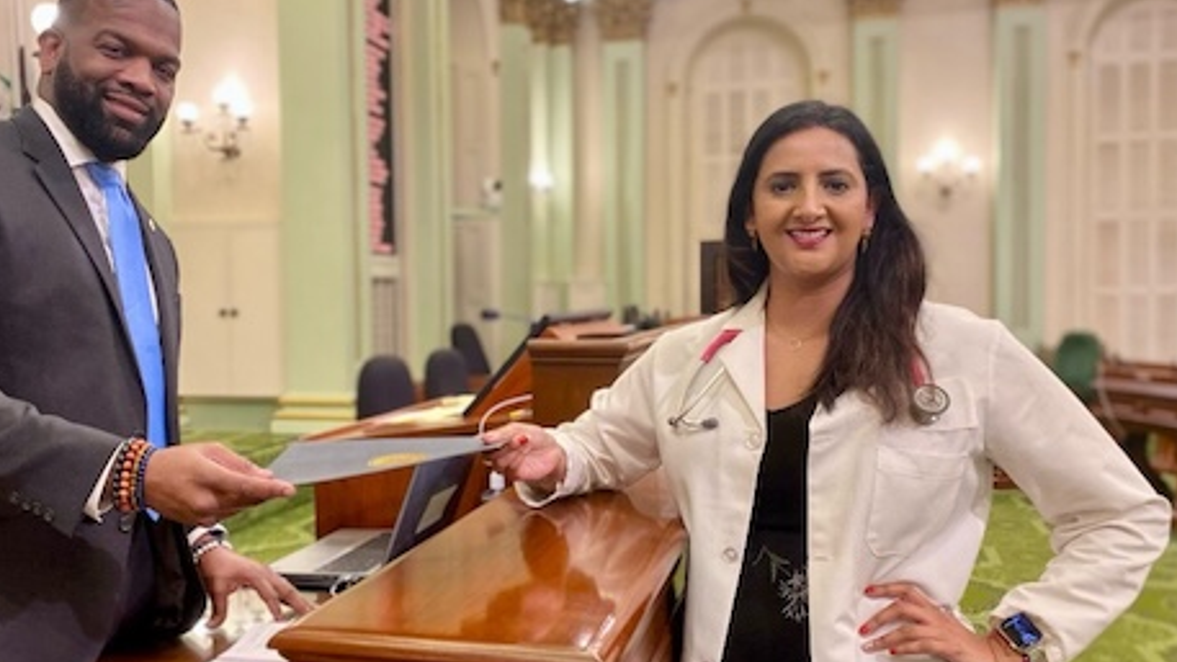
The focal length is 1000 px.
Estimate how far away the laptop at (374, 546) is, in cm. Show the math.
Edge pixels: (290, 582), (475, 457)
Actual span ~ 40.0 cm
Span in pixels = sqrt((475 - 290)**2 + (582 - 457)**2) = 223 px
Depth = focal length * actual span / span in pixels = 1000 * 40.0 / 223 = 179.4 cm
